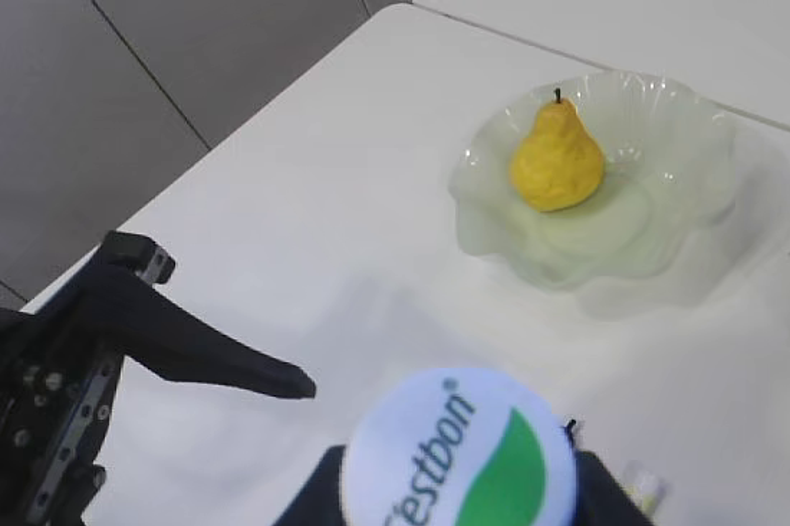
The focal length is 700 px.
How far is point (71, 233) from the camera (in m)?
1.27
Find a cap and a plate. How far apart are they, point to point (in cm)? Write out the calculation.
Cap: pixel (461, 485), depth ≈ 9.3 cm
Plate: pixel (665, 140), depth ≈ 58.2 cm
Offset across the image ≈ 23.7 cm
Depth offset = 58.2 - 9.3 = 48.9 cm
Straight-line distance = sqrt(offset across the image^2 + depth offset^2) = sqrt(23.7^2 + 48.9^2) = 54.3 cm
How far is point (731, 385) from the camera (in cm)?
46.8
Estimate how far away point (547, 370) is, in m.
0.52
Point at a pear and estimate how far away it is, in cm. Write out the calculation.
Location: (556, 164)
Opposite edges: (515, 187), (586, 132)
Apparent span = sqrt((586 - 515)^2 + (187 - 132)^2) = 90 px
Actual span ≈ 7.1 cm
Distance = focal length * actual span / apparent span = 700 * 7.1 / 90 = 55.2 cm
